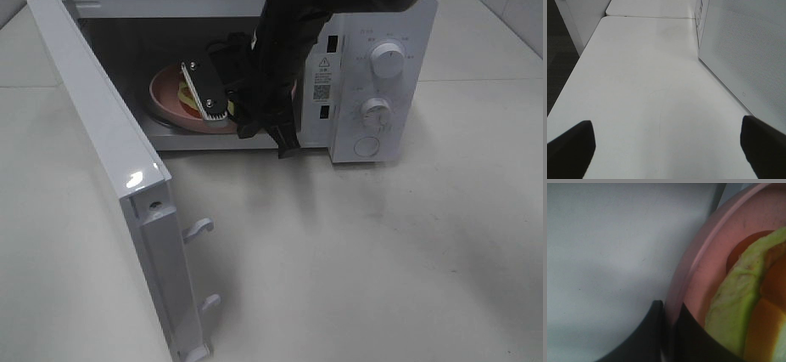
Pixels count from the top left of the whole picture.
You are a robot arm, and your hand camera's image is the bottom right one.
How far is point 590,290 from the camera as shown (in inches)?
7.90

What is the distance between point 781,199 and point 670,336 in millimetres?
121

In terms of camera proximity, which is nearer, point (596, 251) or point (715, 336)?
point (715, 336)

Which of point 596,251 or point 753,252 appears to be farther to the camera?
point 596,251

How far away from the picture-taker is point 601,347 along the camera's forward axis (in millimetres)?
218

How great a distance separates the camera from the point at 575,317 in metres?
0.200

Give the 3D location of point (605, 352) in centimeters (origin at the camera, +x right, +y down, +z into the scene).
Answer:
(-7.2, 10.3, 22.1)

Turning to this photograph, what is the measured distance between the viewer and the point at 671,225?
224mm

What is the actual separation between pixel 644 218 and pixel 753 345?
15.9cm

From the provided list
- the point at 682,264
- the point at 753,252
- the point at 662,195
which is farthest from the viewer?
the point at 662,195

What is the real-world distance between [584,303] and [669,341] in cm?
14.0

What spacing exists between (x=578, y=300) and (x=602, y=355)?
7.5 cm

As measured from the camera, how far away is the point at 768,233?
13.5 centimetres

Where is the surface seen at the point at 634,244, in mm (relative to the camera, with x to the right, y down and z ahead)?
(-36, -23, 210)

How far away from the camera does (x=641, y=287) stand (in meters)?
0.224

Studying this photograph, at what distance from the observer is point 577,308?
0.652 feet

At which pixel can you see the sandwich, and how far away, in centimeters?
(741, 305), 12.1 centimeters

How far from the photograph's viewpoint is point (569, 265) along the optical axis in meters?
0.188
